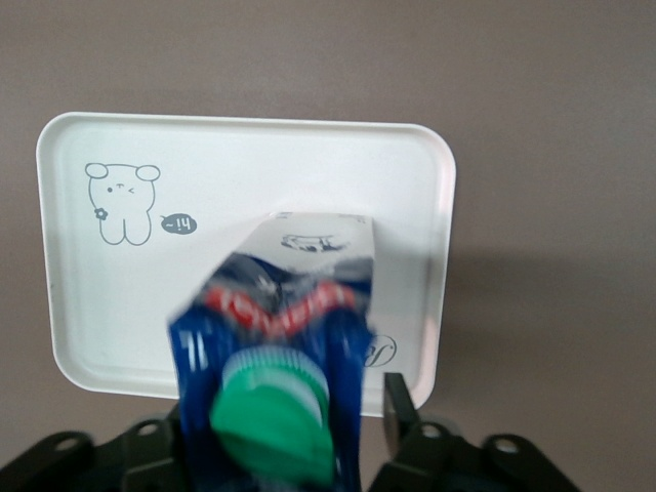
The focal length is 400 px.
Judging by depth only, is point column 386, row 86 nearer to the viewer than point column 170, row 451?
Nope.
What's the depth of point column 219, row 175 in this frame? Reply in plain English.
From where the picture was taken, point column 219, row 175 is about 29.9 centimeters away.
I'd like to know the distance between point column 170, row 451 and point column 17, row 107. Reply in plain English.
The estimated distance from point column 17, row 107 to point column 170, row 451 is 32.5 centimeters.
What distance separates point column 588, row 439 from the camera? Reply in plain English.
In camera coordinates, point column 588, row 439 has a depth of 31.3 centimeters.
